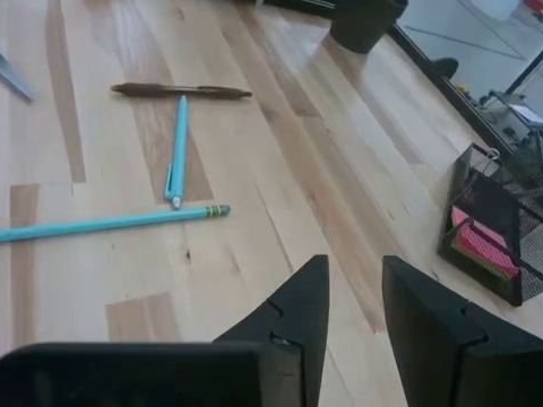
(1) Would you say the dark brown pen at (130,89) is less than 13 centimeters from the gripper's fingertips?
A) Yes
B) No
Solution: B
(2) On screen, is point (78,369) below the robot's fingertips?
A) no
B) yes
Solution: B
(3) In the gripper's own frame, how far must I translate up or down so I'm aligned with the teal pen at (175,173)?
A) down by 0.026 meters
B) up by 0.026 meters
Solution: A
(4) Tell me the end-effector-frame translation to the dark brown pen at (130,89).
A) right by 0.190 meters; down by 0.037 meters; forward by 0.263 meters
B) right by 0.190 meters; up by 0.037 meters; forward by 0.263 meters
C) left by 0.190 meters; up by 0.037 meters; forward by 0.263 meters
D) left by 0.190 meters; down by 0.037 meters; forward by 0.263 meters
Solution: C
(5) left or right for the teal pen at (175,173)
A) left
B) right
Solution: A
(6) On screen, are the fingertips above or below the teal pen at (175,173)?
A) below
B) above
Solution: A
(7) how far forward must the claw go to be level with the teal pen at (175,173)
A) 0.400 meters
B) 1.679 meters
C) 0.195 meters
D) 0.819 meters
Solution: C
